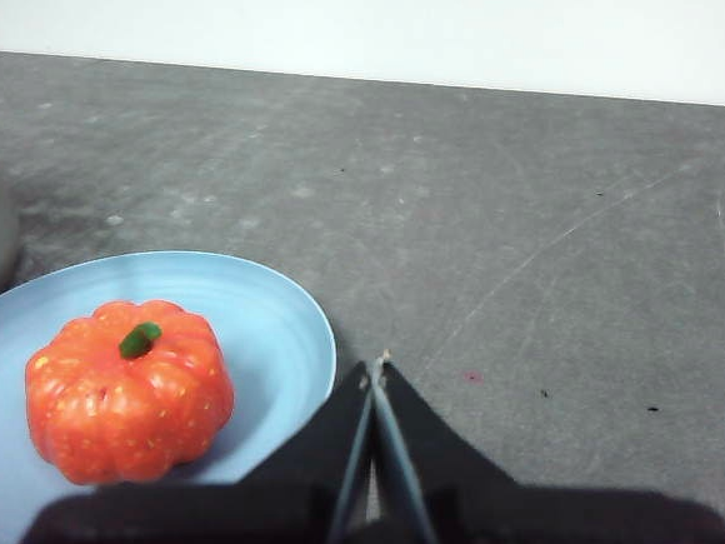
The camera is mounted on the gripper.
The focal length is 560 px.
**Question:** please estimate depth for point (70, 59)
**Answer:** ~80.9 centimeters.

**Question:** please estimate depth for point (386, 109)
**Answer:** ~65.5 centimeters.

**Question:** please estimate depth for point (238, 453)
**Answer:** ~25.9 centimeters.

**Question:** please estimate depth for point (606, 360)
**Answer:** ~31.1 centimeters.

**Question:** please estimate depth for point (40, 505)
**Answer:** ~23.6 centimeters.

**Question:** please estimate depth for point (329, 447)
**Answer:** ~8.9 centimeters.

